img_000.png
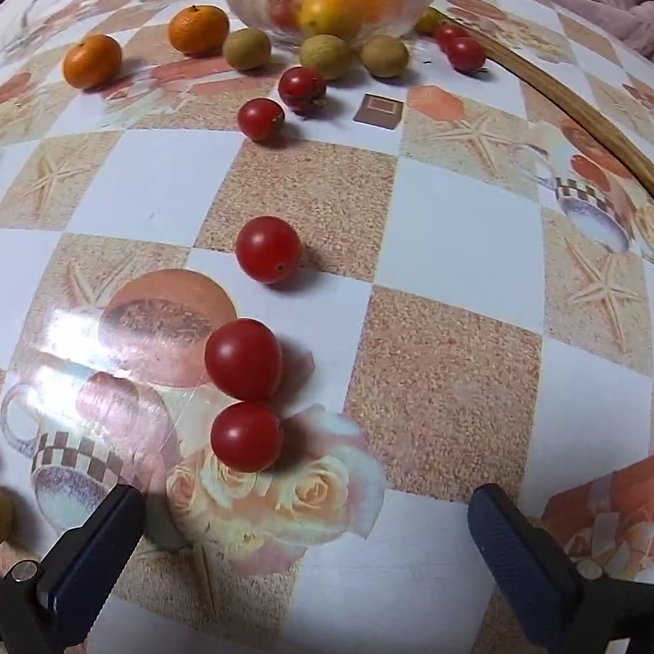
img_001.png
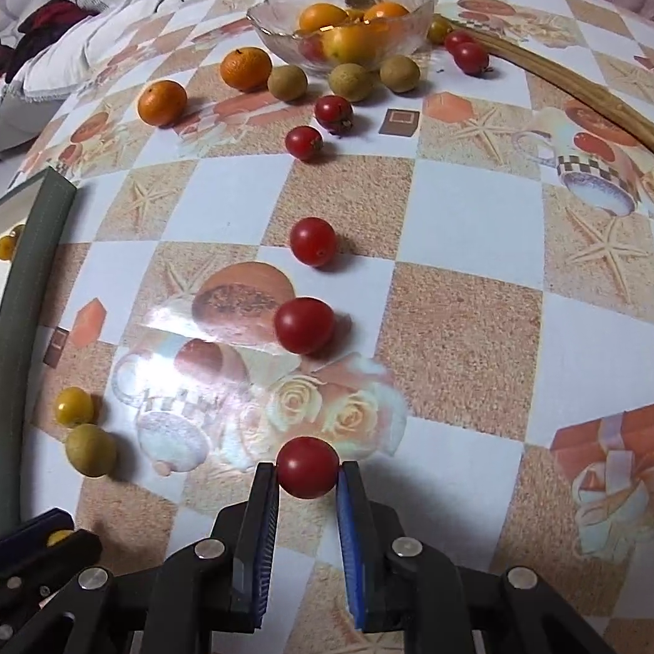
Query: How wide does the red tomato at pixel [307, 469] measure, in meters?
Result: About 0.020 m
